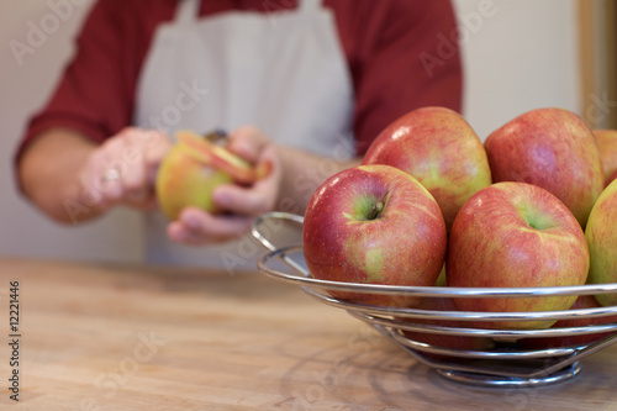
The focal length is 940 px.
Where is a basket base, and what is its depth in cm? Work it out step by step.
Location: (510, 379)
Opposite edges: (437, 373), (579, 372)
Size in the image = √((579 - 437)² + (373 - 372)²) = 142 px
Physical size ≈ 8.2 cm
Distance from the camera = focal length × physical size / size in the image = 940 × 8.2 / 142 = 54.3 cm
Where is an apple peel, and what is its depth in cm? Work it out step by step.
Location: (222, 158)
Opposite edges: (175, 135), (263, 178)
Size in the image = √((263 - 175)² + (178 - 135)²) = 98 px
Physical size ≈ 9.2 cm
Distance from the camera = focal length × physical size / size in the image = 940 × 9.2 / 98 = 88.2 cm
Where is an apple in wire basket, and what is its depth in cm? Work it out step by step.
Location: (374, 232)
Opposite edges: (306, 211), (444, 254)
Size in the image = √((444 - 306)² + (254 - 211)²) = 145 px
Physical size ≈ 8.0 cm
Distance from the camera = focal length × physical size / size in the image = 940 × 8.0 / 145 = 51.9 cm
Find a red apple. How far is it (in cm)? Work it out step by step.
Location: (516, 251)
Opposite edges: (448, 243), (588, 258)
Size in the image = √((588 - 448)² + (258 - 243)²) = 141 px
Physical size ≈ 7.6 cm
Distance from the camera = focal length × physical size / size in the image = 940 × 7.6 / 141 = 50.7 cm
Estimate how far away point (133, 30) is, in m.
1.281
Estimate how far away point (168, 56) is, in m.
1.262
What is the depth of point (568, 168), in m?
0.548
